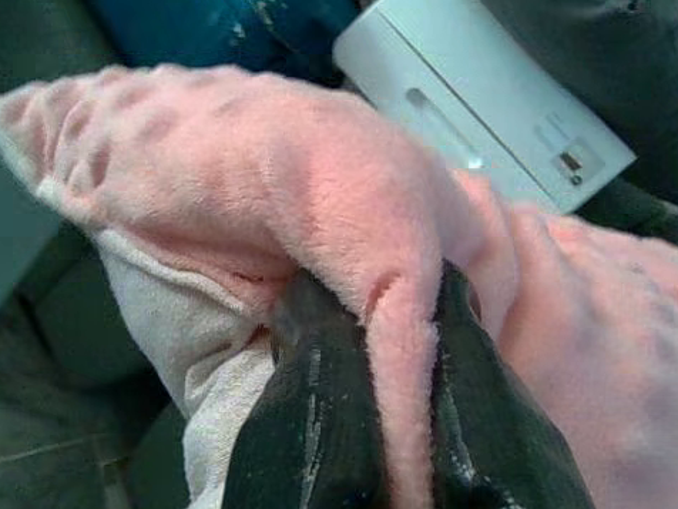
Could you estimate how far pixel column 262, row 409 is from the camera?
Roughly 6.6 cm
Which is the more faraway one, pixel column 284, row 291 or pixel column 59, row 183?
Pixel column 59, row 183
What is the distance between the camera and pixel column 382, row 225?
Roughly 7.9 cm
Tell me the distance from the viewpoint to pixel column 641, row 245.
Roughly 17.6 cm
